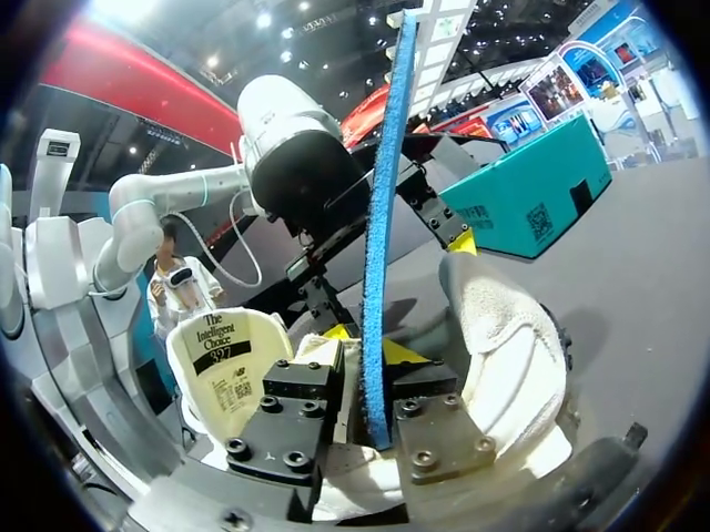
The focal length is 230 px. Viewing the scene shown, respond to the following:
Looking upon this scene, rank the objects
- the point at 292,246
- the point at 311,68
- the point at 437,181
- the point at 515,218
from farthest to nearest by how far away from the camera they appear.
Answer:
the point at 311,68, the point at 292,246, the point at 437,181, the point at 515,218

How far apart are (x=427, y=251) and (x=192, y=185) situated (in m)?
0.717

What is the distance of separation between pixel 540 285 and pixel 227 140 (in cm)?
628.9

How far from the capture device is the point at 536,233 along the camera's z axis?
0.844 feet

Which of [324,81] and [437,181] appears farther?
[324,81]

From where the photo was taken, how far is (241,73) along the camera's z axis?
135.41 inches

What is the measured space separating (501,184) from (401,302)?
292 mm

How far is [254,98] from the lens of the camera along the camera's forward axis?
0.224m

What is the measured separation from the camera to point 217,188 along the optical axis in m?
0.531

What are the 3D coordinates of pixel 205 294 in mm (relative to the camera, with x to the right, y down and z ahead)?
(-917, 233, 1171)

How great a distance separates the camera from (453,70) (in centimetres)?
500.6

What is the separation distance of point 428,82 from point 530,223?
7.337 meters

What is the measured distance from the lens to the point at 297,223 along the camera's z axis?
17.3cm

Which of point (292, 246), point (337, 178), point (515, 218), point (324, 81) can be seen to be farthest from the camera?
point (324, 81)

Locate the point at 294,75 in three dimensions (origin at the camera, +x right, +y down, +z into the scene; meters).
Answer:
(-1.506, -4.140, 4.112)

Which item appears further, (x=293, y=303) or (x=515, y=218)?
(x=293, y=303)

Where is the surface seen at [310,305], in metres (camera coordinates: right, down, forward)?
(-0.038, 0.039, 0.175)

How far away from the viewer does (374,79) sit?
512.2cm

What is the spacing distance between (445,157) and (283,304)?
2.458 m

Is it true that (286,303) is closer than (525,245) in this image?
No

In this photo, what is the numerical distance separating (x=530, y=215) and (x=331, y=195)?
0.268 metres

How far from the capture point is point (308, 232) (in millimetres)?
186

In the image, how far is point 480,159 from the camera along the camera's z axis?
2.376 metres
